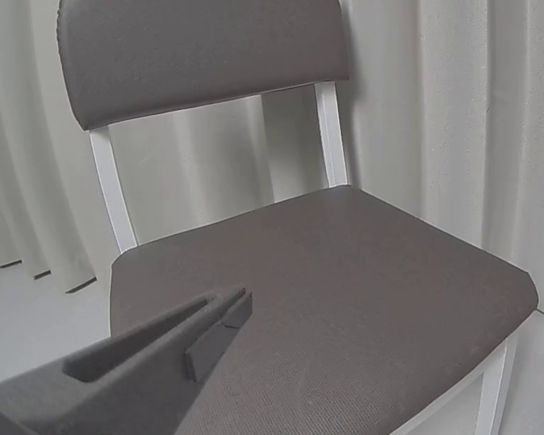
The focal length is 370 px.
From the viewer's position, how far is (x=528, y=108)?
1.889ft

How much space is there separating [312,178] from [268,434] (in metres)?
0.52

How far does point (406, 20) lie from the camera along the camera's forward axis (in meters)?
0.56

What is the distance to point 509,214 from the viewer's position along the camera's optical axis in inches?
27.43

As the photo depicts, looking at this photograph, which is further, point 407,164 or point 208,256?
point 407,164

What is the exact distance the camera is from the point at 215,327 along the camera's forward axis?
9.7cm

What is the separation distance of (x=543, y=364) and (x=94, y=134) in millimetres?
901

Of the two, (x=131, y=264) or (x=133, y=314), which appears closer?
(x=133, y=314)

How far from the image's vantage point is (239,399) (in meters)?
0.28

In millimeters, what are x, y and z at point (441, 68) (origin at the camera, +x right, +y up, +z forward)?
(309, 275, 591)

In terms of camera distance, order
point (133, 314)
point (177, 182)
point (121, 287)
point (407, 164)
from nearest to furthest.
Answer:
point (133, 314), point (121, 287), point (407, 164), point (177, 182)

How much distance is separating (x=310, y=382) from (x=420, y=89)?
58.0 cm

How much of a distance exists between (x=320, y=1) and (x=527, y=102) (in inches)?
18.37

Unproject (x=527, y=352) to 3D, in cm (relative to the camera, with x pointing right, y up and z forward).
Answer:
(51.7, -33.6, 67.1)

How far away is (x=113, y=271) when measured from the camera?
47.8cm

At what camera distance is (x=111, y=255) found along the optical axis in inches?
41.02

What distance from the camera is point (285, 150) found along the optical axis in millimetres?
689

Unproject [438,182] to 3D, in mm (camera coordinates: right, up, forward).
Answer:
(343, 62, 710)

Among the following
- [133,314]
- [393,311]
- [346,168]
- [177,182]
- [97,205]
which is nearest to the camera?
[393,311]

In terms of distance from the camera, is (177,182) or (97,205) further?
(97,205)

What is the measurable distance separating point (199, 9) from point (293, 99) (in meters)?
0.25

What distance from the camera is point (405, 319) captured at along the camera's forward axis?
12.35 inches

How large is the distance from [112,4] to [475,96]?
22.60 inches
